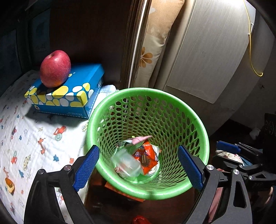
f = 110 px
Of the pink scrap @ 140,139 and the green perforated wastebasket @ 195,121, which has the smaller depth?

The green perforated wastebasket

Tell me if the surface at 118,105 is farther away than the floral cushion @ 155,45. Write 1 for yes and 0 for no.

0

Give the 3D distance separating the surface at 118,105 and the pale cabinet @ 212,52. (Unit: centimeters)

51.1 cm

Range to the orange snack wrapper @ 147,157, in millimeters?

314 mm

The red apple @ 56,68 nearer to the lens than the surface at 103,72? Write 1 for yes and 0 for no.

1

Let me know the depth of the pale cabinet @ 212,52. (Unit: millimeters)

347 mm

